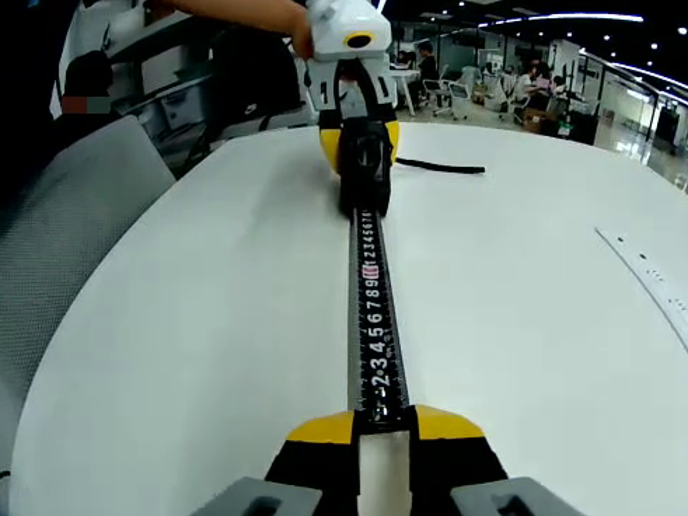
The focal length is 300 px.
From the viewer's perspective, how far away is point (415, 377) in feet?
0.480

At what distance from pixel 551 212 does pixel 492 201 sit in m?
0.073

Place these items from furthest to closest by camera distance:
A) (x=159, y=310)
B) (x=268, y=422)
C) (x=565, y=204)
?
(x=565, y=204)
(x=159, y=310)
(x=268, y=422)

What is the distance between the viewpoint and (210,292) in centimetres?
21.4

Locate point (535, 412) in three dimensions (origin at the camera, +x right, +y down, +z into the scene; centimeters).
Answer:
(9.8, 8.2, 11.6)

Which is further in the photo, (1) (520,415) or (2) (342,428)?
(1) (520,415)

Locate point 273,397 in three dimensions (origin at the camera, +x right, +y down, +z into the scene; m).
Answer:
(-0.040, 0.074, 0.144)

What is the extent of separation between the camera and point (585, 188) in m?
0.329

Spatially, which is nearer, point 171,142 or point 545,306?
point 545,306

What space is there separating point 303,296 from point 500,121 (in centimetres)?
470.9

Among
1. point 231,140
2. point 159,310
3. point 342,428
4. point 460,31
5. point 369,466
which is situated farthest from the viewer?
point 460,31

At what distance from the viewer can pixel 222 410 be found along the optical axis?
139 mm

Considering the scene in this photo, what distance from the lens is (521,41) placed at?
3.815 meters

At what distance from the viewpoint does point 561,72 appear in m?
3.526

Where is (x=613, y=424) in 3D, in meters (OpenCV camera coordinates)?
(0.147, 0.094, 0.094)

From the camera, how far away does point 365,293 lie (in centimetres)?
18.3

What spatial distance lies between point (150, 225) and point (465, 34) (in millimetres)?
6274

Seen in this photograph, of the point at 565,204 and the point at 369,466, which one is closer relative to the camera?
the point at 369,466

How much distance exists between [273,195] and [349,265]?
0.166 meters

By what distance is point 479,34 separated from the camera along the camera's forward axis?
13.380 feet

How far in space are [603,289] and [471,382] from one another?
0.155 metres

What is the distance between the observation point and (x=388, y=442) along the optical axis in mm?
117

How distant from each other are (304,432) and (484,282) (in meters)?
0.167
